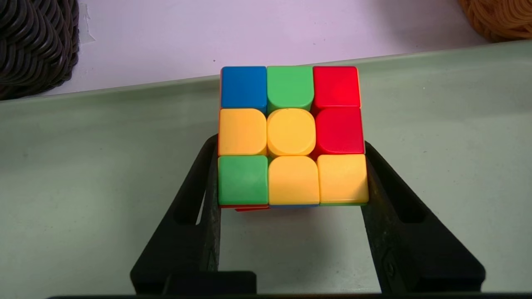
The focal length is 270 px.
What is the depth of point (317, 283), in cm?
14.1
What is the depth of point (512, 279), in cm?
14.0
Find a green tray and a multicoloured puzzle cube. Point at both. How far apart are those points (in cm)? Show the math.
Green tray: pixel (84, 174), depth ≈ 15.6 cm
Multicoloured puzzle cube: pixel (291, 133), depth ≈ 10.4 cm
Difference across the image ≈ 11.9 cm
Depth difference = 15.6 − 10.4 = 5.2 cm
Distance = √(difference across the image² + depth difference²) = √(11.9² + 5.2²) = 13.0 cm
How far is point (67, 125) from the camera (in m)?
0.16
